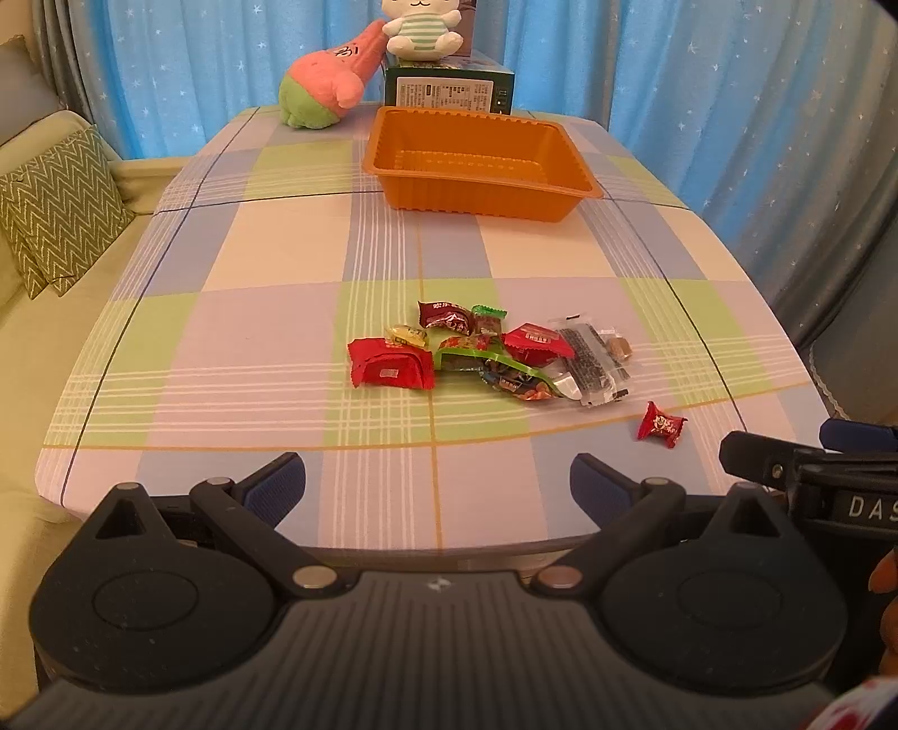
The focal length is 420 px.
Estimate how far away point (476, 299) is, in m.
0.39
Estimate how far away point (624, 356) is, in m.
0.34
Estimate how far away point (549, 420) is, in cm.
30.9
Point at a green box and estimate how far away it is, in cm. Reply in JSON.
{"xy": [456, 82], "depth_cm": 54.9}
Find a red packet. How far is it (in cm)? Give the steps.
Location: (379, 363)
Endpoints: (351, 362), (433, 364)
Size in the image = sqrt((433 - 351)^2 + (364 - 362)^2) = 82 px
True size ≈ 6.0 cm
Depth = focal length * true size / size in the image = 420 * 6.0 / 82 = 30.7 cm
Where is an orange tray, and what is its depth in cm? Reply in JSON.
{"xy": [431, 158], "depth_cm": 55.8}
